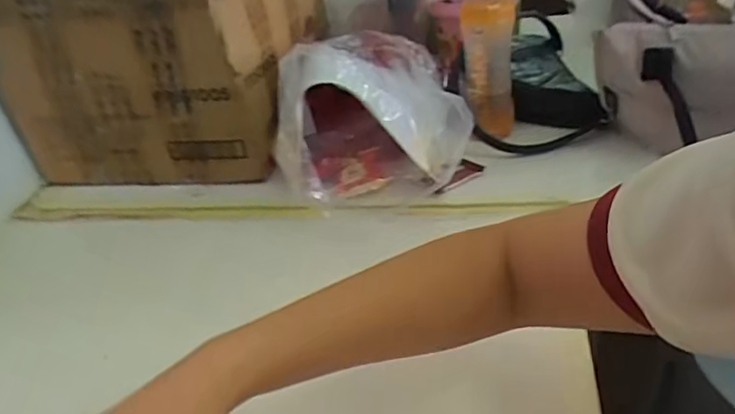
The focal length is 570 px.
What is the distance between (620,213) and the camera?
0.955 feet

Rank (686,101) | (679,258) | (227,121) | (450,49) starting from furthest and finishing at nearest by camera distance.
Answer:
(450,49), (227,121), (686,101), (679,258)

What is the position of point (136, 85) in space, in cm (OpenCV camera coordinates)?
(-26.9, -14.2, 66.2)

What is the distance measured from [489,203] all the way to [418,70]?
18.2cm

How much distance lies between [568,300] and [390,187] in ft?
1.178

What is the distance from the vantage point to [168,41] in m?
0.626

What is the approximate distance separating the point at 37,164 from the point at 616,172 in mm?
737

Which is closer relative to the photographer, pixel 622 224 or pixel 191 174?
pixel 622 224

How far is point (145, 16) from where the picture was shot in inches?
24.02

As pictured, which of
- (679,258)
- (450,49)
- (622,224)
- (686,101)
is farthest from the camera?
(450,49)

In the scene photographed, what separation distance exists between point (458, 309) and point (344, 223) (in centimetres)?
30.9

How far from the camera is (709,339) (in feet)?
0.874

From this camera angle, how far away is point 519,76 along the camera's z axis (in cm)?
72.8

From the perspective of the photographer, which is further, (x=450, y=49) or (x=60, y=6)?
(x=450, y=49)

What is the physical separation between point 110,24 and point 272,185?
0.255 metres

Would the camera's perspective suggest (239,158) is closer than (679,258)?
No

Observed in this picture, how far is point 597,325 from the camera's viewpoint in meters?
0.330

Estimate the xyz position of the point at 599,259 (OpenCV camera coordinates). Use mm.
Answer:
(123, 28, 300)

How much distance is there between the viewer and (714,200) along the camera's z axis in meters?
0.245

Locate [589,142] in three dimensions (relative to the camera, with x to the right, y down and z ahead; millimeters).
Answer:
(270, -78, 690)

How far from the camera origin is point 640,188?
0.944 feet

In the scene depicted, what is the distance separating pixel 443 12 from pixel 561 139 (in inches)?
10.85

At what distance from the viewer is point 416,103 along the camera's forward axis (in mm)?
619
